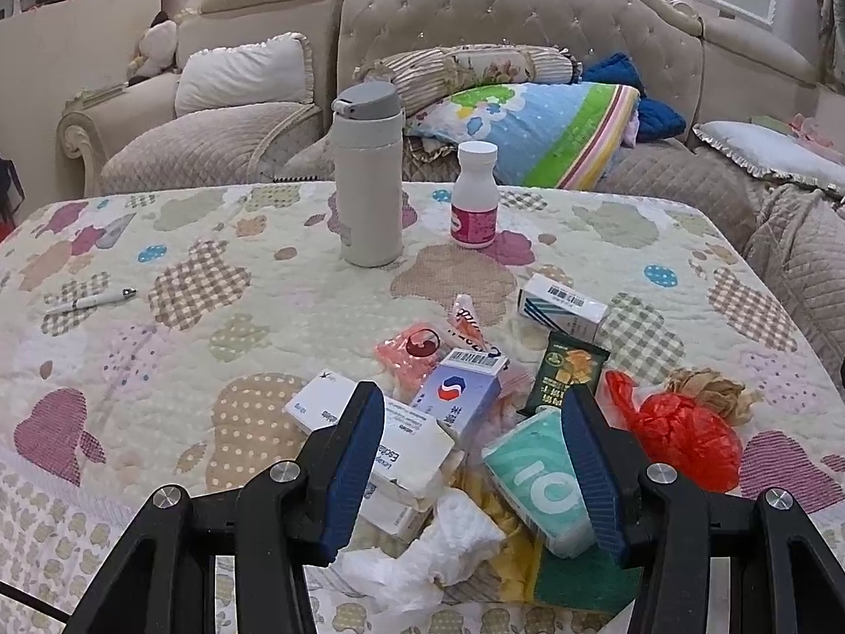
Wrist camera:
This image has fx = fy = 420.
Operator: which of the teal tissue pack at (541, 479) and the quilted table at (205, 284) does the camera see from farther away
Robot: quilted table
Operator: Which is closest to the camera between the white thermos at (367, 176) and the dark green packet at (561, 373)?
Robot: dark green packet
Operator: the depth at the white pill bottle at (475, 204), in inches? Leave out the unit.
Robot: 16.3
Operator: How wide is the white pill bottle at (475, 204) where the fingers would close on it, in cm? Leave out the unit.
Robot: 4.9
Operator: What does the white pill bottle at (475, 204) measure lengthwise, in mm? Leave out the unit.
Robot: 112
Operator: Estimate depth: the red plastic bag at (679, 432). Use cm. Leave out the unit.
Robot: 22.2
